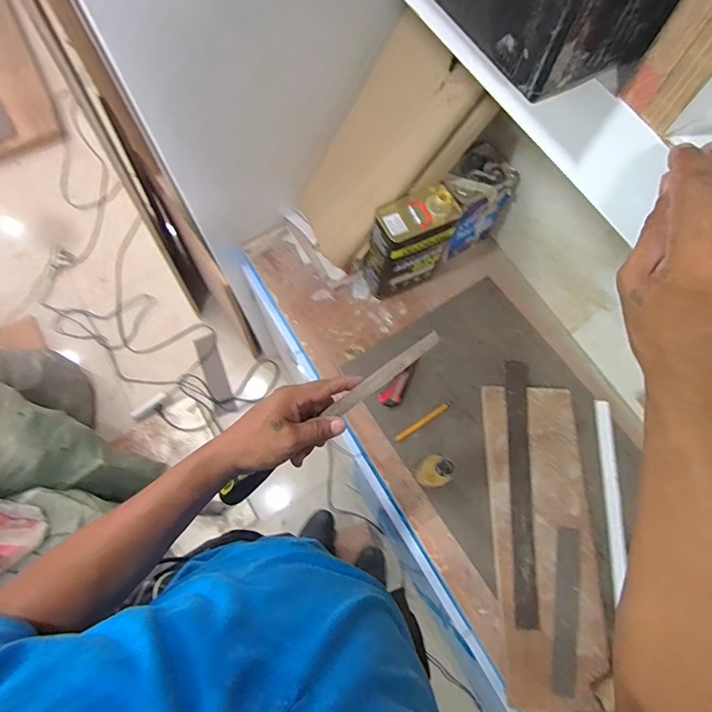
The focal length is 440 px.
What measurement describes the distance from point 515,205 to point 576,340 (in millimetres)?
353

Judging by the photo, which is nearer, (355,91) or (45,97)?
(355,91)

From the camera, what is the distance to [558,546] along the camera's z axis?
90.6 centimetres

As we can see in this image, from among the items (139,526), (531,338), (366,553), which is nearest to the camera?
(139,526)

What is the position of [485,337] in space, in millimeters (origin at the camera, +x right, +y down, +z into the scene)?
(299, -43, 1029)

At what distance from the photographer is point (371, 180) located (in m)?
0.915

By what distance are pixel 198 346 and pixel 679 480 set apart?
73.54 inches

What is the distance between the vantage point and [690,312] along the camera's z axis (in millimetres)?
234

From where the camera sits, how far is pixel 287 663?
287 millimetres

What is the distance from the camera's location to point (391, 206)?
2.924 feet

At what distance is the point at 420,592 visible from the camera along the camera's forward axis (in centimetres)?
148.2

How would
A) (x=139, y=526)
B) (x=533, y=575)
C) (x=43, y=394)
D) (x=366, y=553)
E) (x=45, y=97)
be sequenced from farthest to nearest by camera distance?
(x=45, y=97), (x=43, y=394), (x=366, y=553), (x=533, y=575), (x=139, y=526)

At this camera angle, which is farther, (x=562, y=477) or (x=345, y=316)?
(x=345, y=316)

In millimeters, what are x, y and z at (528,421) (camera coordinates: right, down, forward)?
(389, 148, 1004)

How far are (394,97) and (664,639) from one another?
33.78 inches

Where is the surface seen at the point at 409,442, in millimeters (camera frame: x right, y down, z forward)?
(116, 186, 960)

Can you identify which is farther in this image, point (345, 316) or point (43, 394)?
point (43, 394)

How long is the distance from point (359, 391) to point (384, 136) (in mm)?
610

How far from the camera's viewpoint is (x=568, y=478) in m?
0.944

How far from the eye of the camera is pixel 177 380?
5.942ft

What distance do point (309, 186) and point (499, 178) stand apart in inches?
16.72

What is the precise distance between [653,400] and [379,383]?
24.7 centimetres

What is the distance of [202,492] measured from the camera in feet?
1.442
